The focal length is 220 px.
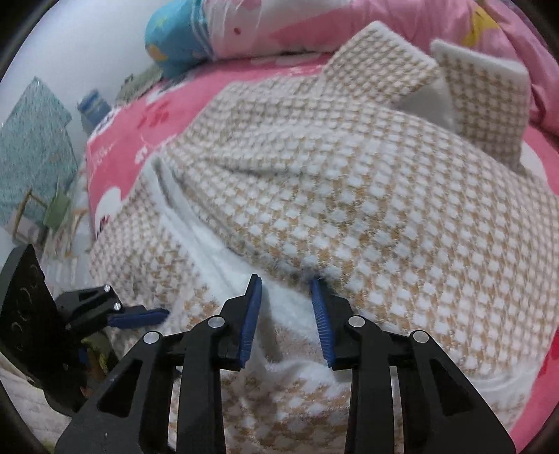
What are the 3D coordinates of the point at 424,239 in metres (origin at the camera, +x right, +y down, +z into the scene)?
(0.087, 0.006, 0.113)

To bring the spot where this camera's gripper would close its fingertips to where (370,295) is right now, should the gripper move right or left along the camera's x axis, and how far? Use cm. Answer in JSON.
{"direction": "right", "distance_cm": 4.8}

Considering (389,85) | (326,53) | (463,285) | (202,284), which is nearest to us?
(463,285)

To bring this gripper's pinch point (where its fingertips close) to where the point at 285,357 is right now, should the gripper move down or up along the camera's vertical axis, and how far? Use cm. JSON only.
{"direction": "down", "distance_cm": 3.9}

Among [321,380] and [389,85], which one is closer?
[321,380]

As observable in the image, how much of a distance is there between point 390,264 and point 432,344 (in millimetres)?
60

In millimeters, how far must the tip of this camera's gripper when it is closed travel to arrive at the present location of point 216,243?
65

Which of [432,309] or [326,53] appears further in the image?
[326,53]

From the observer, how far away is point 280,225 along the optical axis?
139mm

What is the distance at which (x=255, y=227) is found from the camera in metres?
0.14

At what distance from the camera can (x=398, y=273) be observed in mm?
113

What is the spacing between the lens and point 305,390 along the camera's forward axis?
97 mm

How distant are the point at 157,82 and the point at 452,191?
1051 mm

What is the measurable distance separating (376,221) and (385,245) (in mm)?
15

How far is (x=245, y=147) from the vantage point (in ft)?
0.61

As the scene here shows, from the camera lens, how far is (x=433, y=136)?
0.438 ft

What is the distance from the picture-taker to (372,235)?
0.12 meters

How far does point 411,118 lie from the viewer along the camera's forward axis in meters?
0.14

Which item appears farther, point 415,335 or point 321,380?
point 321,380

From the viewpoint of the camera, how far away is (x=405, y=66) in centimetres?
15.5

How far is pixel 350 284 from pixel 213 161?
0.16m

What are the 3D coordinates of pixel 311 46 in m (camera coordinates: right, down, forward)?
(0.060, -0.391, 0.336)

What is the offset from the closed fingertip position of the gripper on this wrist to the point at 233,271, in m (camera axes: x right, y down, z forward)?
(-0.035, -0.008, 0.012)

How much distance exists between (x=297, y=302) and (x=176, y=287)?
0.300 feet

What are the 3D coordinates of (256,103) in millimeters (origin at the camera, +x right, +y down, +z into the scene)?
(-32, -143, 216)

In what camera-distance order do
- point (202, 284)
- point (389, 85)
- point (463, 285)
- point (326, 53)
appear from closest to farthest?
point (463, 285)
point (202, 284)
point (389, 85)
point (326, 53)

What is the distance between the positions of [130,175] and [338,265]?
1.222ft
